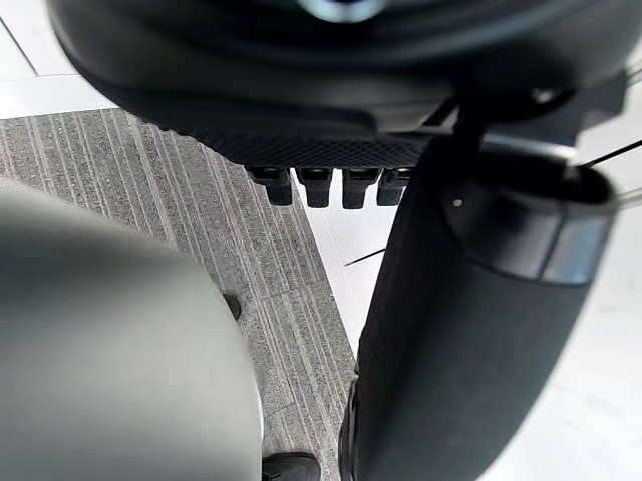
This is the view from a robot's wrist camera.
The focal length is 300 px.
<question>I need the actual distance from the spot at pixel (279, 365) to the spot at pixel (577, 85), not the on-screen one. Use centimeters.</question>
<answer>62.6 centimeters</answer>
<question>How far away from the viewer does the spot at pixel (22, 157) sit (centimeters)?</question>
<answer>53.0 centimeters</answer>
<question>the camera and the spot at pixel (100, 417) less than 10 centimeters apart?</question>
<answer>Yep</answer>
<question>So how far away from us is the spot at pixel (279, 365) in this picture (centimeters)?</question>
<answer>59.9 centimeters</answer>
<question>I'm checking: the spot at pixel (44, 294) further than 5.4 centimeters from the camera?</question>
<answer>Yep</answer>
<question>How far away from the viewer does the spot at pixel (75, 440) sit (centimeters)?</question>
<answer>5.8 centimeters</answer>
